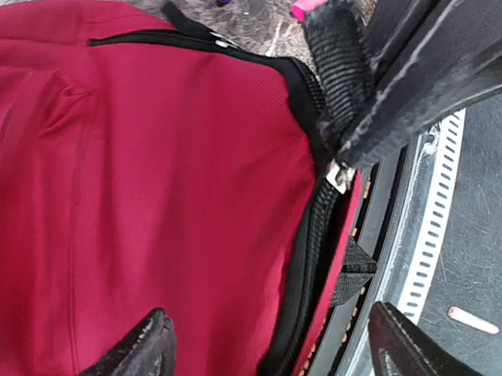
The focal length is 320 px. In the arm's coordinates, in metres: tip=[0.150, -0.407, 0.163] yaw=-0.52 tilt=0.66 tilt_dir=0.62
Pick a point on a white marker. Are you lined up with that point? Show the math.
White marker: at (457, 313)
Where the gripper would land if it went straight down: (212, 258)
Gap right in the image ~ 0.270 m
Gap up in the image ~ -0.098 m
Image right, in the arm's axes = (cos(yaw), sin(yaw)) = (cos(-0.52), sin(-0.52)) = (0.868, -0.497)
Image up, in the arm's axes = (-sin(yaw), cos(yaw)) = (0.497, 0.868)
Move = gap right * image right + gap up * image up = 0.270 * (0.868, -0.497) + (-0.098) * (0.497, 0.868) = (0.186, -0.219) m
Target = tip + move = (0.150, -0.407) + (0.186, -0.219) = (0.336, -0.626) m
Distance to move = sqrt(0.186**2 + (-0.219)**2) = 0.287 m
Lined up (within 0.02 m)? 0.287 >= 0.02, so no
